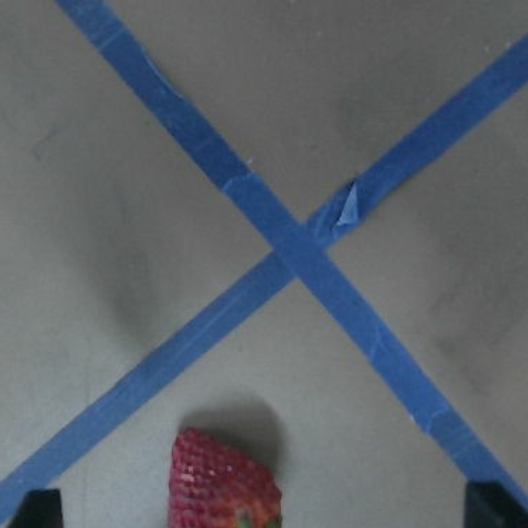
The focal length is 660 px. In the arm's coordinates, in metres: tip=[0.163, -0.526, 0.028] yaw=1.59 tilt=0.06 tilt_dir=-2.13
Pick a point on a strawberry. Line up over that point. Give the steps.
Strawberry: at (224, 494)
Spot straight below the gripper: (259, 483)
Gap right in the image ≈ -0.009 m
Gap up in the image ≈ -0.003 m
Image right, in the arm's axes = (cos(yaw), sin(yaw)) = (cos(1.59), sin(1.59)) = (-0.019, 1.000)
Image up, in the arm's axes = (-sin(yaw), cos(yaw)) = (-1.000, -0.019)
Move = gap right × image right + gap up × image up = -0.009 × (-0.019, 1.000) + (-0.003) × (-1.000, -0.019) = (0.003, -0.009) m
Goal = tip + move = (0.163, -0.526) + (0.003, -0.009) = (0.166, -0.535) m
Length of the move = √(0.003² + (-0.009)²) = 0.009 m
Lined up already (within 0.02 m)? 0.009 < 0.02, so yes
